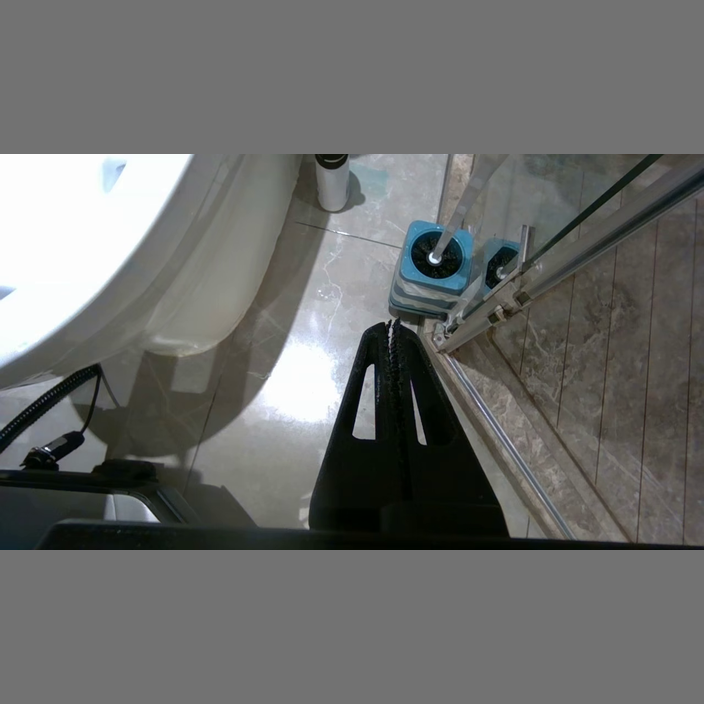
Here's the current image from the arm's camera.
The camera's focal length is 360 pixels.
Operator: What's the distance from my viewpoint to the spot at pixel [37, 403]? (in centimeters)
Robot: Roughly 61.6 centimetres
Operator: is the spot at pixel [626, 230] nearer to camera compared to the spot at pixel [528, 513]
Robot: Yep
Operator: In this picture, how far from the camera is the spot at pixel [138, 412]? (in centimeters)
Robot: Roughly 63.6 centimetres
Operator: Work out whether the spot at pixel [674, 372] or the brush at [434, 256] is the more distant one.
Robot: The spot at pixel [674, 372]
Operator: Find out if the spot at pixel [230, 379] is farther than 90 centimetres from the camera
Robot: Nope
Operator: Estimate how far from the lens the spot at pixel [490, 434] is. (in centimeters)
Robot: Roughly 60.5 centimetres
